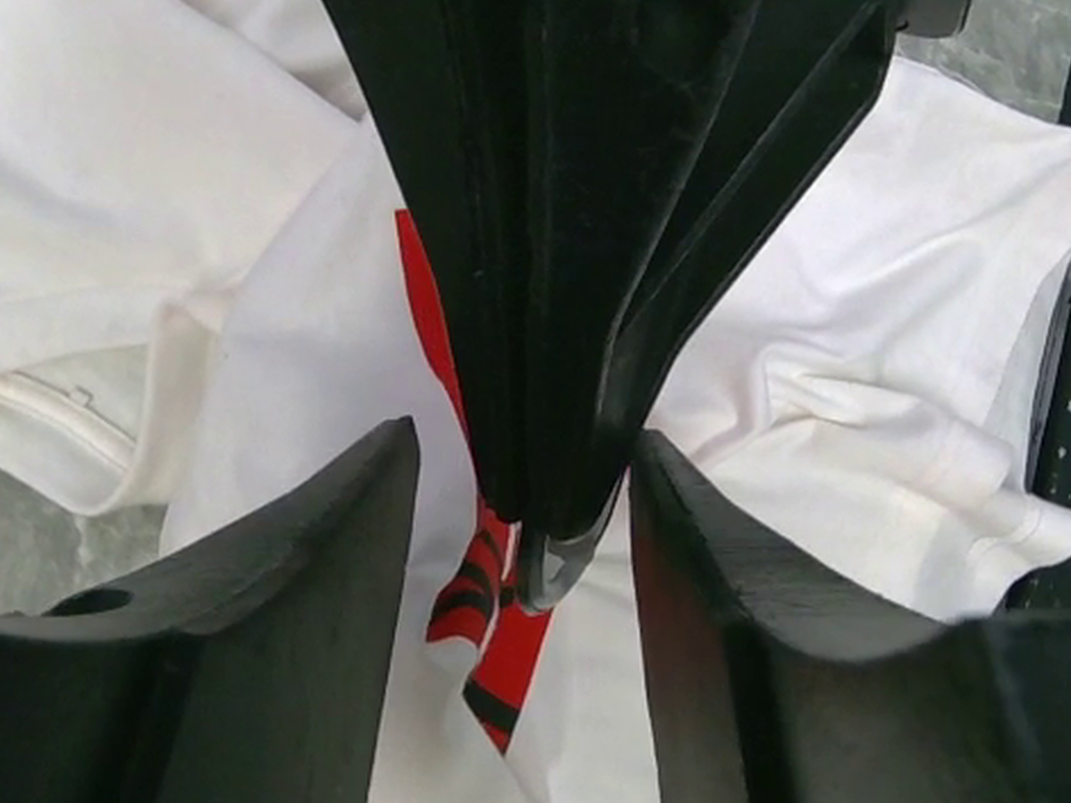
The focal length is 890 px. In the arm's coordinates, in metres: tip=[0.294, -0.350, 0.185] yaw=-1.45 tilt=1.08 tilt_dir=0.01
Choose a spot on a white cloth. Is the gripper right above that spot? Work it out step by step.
White cloth: pixel (96, 98)
Going straight down, the gripper lands at: (519, 446)
Offset right in the picture ≈ -0.117 m
Offset up in the picture ≈ 0.117 m
Picture right, in the arm's axes = (cos(yaw), sin(yaw)) = (cos(-1.45), sin(-1.45)) = (0.121, -0.993)
Picture up, in the arm's axes = (-sin(yaw), cos(yaw)) = (0.993, 0.121)
Move = offset right · picture right + offset up · picture up = -0.117 · (0.121, -0.993) + 0.117 · (0.993, 0.121) = (0.102, 0.130) m
Target = tip + move = (0.294, -0.350) + (0.102, 0.130) = (0.396, -0.220) m
Length of the move = √(0.102² + 0.130²) = 0.165 m
Lined up (within 0.02 m)? 0.165 ≥ 0.02, so no
